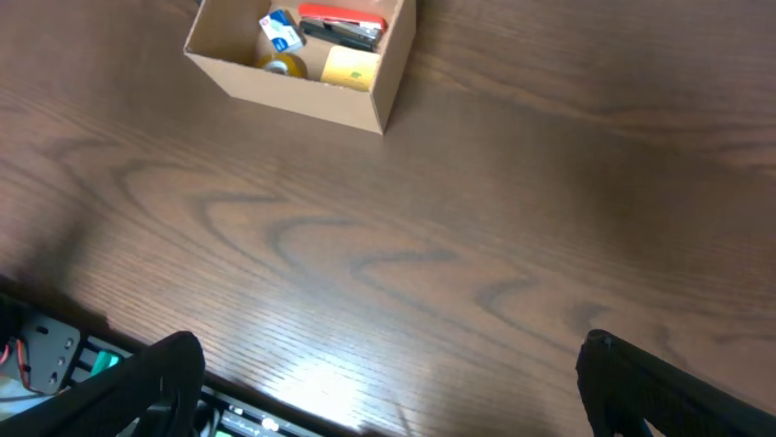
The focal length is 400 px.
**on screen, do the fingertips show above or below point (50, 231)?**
below

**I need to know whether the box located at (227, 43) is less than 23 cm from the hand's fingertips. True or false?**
false

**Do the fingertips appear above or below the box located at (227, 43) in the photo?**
below

